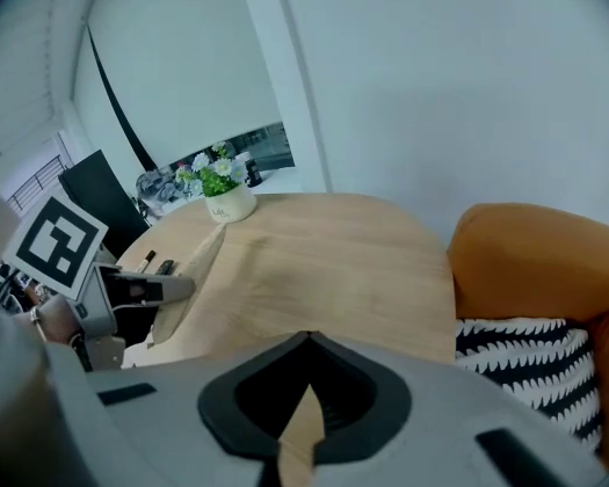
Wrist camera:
The depth at point (448, 261) is 20.1 centimeters.
Point (203, 191) is at a depth of 34.9 centimeters.
The difference in camera distance, point (275, 252) minus point (425, 363), is 24.4 centimeters.
